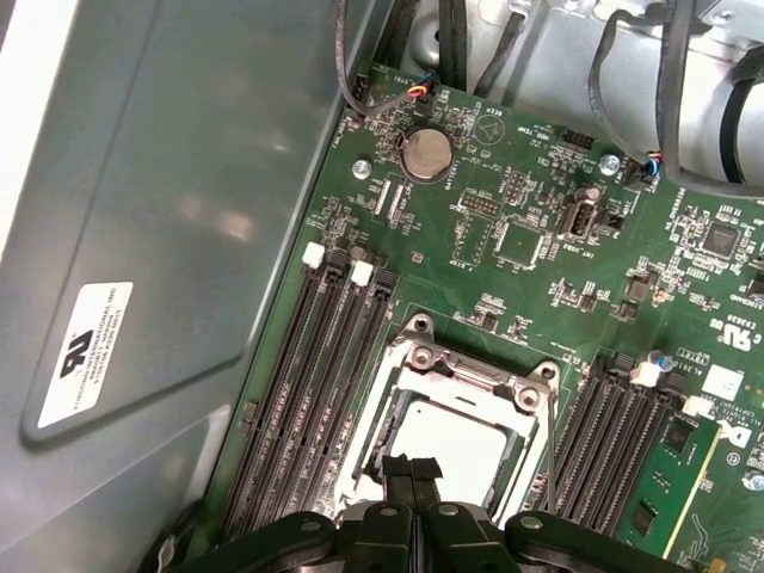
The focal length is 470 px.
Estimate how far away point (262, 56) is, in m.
0.123
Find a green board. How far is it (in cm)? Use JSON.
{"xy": [473, 244], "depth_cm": 19.6}
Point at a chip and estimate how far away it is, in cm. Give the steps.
Pixel: (720, 241)
Edge pixels: (706, 236), (735, 245)
Span in pixels = √((735 - 706)² + (245 - 236)²) = 30 px
Actual span ≈ 1.2 cm
Depth = focal length · actual span / span in pixels = 470 · 1.2 / 30 = 18.8 cm
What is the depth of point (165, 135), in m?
0.095
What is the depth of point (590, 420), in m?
0.190
